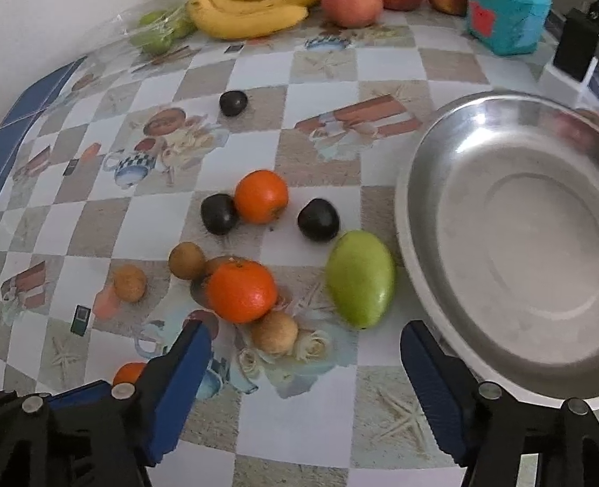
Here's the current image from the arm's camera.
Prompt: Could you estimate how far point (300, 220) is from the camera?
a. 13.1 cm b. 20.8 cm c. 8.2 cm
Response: b

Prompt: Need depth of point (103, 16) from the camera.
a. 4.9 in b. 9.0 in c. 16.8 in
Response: c

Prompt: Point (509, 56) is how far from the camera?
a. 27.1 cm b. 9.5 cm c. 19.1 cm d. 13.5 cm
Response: a

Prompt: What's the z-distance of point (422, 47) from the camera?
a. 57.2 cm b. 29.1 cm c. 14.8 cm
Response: b

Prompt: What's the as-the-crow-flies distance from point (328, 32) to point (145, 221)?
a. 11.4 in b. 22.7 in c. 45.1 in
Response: a

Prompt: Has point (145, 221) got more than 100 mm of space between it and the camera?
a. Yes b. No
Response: a

